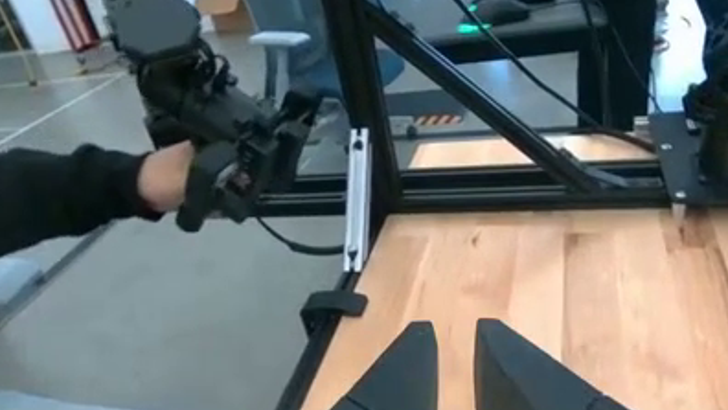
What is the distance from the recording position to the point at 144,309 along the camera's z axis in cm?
209.3

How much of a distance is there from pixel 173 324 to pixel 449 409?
1718 millimetres

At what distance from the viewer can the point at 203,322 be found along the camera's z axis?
1.96 meters

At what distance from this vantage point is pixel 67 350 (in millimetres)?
1982

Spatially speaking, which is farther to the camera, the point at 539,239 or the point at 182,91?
the point at 539,239

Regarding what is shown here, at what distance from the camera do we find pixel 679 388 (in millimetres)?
400

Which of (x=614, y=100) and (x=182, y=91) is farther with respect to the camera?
(x=614, y=100)

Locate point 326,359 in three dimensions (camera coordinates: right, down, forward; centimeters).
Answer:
(-3.1, 13.2, 50.2)

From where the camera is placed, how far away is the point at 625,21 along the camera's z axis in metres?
0.99

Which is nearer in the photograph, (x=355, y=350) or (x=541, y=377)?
(x=541, y=377)

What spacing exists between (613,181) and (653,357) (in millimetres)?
234

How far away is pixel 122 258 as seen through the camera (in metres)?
2.44

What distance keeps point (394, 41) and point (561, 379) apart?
54.2 cm

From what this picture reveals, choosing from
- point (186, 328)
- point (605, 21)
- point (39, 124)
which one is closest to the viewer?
point (605, 21)

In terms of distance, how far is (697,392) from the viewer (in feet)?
1.30

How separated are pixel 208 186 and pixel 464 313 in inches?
9.57

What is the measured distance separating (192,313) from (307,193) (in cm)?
141.8

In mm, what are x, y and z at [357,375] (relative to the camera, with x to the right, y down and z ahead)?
(-5, 139, 477)

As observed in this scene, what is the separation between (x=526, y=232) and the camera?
60.3cm

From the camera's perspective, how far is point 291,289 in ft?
6.64

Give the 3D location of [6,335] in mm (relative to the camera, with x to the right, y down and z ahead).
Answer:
(-1251, 461, 2130)

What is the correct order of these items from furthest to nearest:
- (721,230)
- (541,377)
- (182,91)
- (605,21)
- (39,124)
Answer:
(39,124)
(605,21)
(721,230)
(182,91)
(541,377)

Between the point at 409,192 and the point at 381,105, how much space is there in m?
0.11
